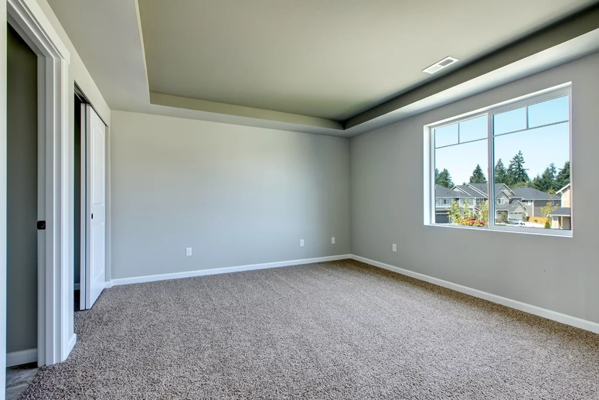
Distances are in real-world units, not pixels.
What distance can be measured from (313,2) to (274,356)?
248 centimetres

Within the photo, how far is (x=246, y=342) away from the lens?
2291mm

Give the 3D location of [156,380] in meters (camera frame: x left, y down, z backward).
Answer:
(0.87, 1.10, -1.80)

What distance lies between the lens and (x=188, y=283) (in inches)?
154

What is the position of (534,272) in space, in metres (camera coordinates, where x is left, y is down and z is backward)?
(-2.27, 0.70, -2.87)

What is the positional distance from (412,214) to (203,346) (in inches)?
126

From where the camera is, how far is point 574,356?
2078 mm

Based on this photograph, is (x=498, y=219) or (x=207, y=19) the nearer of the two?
(x=207, y=19)

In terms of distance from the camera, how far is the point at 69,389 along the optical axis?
1.73m

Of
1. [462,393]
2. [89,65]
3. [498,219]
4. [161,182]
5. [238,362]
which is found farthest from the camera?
[161,182]

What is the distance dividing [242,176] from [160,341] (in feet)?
9.06

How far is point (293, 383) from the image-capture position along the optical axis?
178 cm

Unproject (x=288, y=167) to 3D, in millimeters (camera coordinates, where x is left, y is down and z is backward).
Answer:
(193, -553, -5016)

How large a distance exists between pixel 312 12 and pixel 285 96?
175 centimetres

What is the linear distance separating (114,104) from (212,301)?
2.66m

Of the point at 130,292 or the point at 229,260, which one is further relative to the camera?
the point at 229,260

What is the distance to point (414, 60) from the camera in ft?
9.51

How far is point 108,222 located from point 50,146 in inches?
79.9

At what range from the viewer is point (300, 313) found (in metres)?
2.89

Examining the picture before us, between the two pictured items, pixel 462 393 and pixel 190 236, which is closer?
pixel 462 393

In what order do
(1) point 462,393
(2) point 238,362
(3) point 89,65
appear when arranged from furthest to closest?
(3) point 89,65, (2) point 238,362, (1) point 462,393

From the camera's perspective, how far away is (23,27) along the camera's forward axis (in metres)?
1.66

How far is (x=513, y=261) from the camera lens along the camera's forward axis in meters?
3.04
